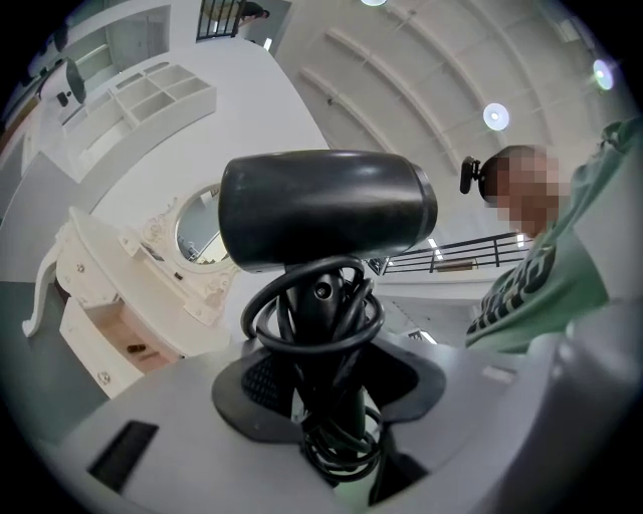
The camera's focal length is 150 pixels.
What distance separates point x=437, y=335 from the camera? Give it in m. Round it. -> Point x=437, y=335 appears at a camera distance of 3.54 metres.
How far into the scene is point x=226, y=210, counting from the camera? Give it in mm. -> The depth of point x=226, y=210 is 63 millimetres.
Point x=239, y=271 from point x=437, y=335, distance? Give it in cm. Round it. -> Between point x=239, y=271 and point x=437, y=335, the distance is 524 centimetres.
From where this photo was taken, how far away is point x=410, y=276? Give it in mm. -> The camera is separated from point x=410, y=276 by 2894 millimetres.
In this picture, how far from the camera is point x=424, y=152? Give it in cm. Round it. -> Looking through the camera, point x=424, y=152 is about 325 centimetres away.
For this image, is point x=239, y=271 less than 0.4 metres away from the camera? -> no
